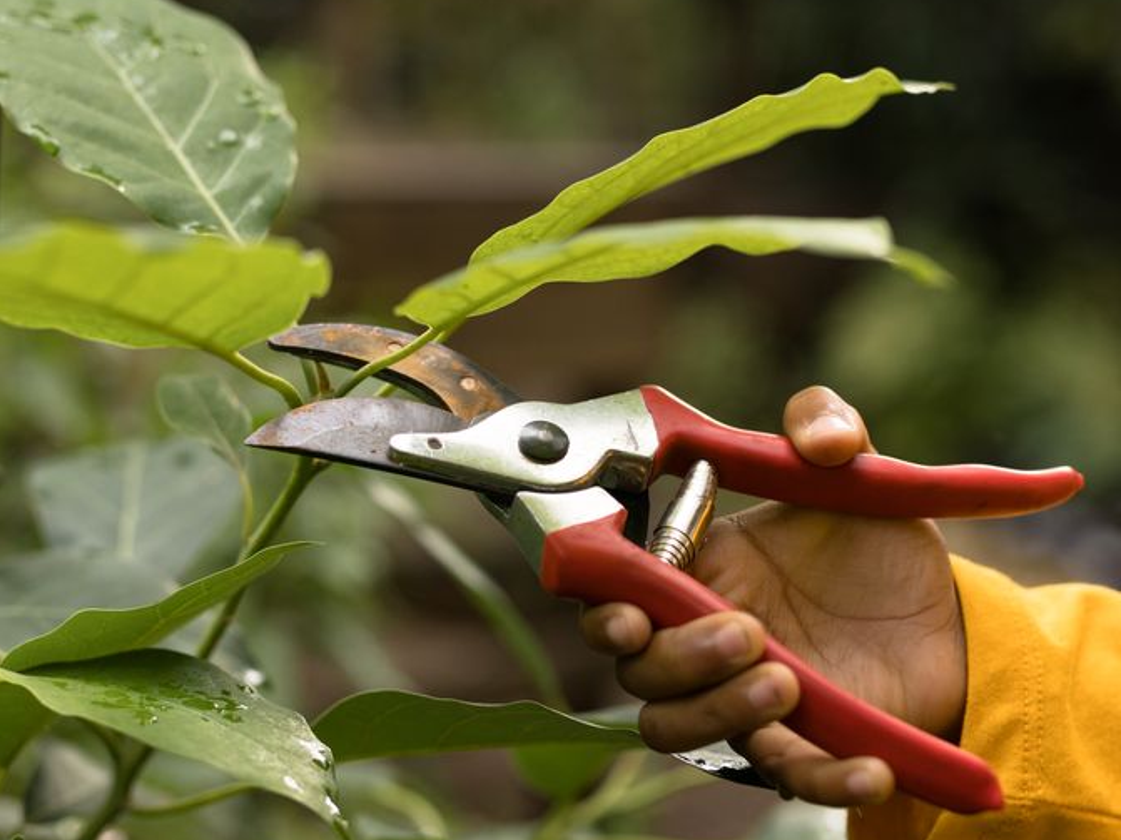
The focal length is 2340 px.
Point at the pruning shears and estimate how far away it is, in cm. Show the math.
Pixel: (608, 498)
Edge pixels: (276, 346), (998, 787)
Apparent size = √((998 - 276)² + (787 - 346)²) = 846 px
Actual size ≈ 21.3 cm
Depth = focal length × actual size / apparent size = 2340 × 21.3 / 846 = 58.9 cm
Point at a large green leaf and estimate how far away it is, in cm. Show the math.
Pixel: (640, 259)
Edge pixels: (396, 309), (928, 259)
Apparent size = √((928 - 396)² + (309 - 259)²) = 534 px
Actual size ≈ 10.6 cm
Depth = focal length × actual size / apparent size = 2340 × 10.6 / 534 = 46.4 cm
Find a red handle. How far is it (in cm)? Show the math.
Pixel: (821, 702)
Edge pixels: (550, 536), (998, 805)
Apparent size = √((998 - 550)² + (805 - 536)²) = 523 px
Actual size ≈ 12.7 cm
Depth = focal length × actual size / apparent size = 2340 × 12.7 / 523 = 56.8 cm
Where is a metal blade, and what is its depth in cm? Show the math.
Pixel: (361, 435)
Edge pixels: (254, 431), (512, 491)
Apparent size = √((512 - 254)² + (491 - 431)²) = 265 px
Actual size ≈ 6.3 cm
Depth = focal length × actual size / apparent size = 2340 × 6.3 / 265 = 55.6 cm
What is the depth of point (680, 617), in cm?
56.6
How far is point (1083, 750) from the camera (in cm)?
63.6
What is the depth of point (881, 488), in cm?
62.1
